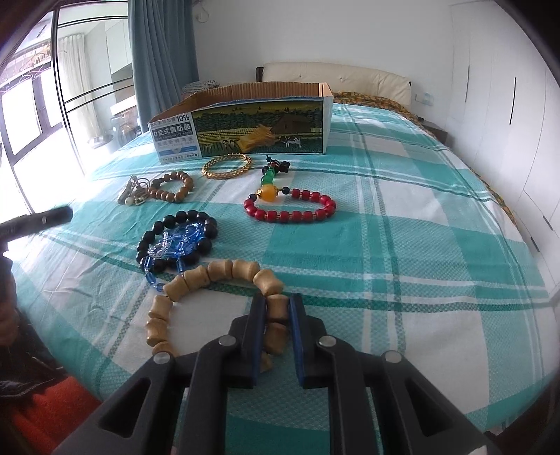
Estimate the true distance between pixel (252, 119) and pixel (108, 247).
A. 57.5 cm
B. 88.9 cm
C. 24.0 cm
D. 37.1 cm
C
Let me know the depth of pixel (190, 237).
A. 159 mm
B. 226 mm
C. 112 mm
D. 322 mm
A
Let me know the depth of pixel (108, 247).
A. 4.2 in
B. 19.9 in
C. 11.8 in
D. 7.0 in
D
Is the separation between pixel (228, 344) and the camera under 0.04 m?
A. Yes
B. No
B
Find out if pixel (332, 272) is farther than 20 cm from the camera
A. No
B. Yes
A
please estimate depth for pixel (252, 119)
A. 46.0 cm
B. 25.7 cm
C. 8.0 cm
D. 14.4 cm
B
